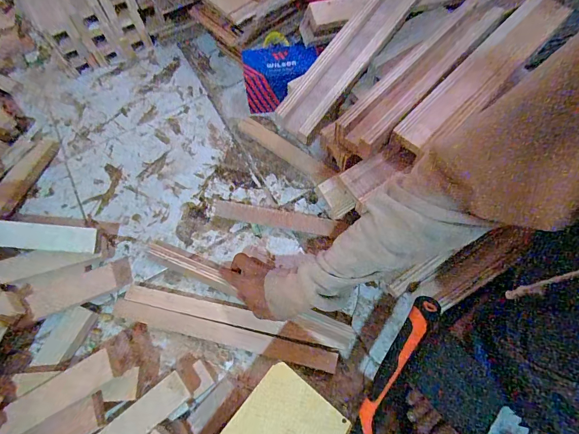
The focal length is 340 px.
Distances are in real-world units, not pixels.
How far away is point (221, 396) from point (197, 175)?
1.199 feet

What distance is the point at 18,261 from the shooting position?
0.514 m

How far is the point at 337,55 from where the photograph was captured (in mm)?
539

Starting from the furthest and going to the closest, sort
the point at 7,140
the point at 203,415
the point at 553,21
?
the point at 7,140, the point at 553,21, the point at 203,415

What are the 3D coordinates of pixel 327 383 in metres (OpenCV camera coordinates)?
(0.054, 0.237, 0.485)

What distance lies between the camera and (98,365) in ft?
1.409

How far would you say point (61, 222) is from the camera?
0.593m

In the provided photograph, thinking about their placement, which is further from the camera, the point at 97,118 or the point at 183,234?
the point at 97,118

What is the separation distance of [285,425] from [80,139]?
62.8cm

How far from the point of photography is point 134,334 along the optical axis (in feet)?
1.735

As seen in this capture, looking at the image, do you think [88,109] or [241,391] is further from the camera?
[88,109]

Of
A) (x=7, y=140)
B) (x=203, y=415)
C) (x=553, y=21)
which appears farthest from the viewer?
(x=7, y=140)

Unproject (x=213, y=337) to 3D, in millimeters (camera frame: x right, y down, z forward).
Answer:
(-111, 177, 499)

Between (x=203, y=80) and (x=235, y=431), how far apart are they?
63.5 centimetres

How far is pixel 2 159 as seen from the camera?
0.604 meters

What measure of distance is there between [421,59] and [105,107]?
600mm

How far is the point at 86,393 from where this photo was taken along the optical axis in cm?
42.8

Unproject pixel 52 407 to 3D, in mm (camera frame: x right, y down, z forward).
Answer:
(-296, 239, 427)

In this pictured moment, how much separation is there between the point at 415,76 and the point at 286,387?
44.9 cm

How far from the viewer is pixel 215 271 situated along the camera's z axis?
527mm

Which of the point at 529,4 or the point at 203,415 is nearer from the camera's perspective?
the point at 203,415

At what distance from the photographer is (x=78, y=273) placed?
52.6cm

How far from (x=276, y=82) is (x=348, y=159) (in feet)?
0.732
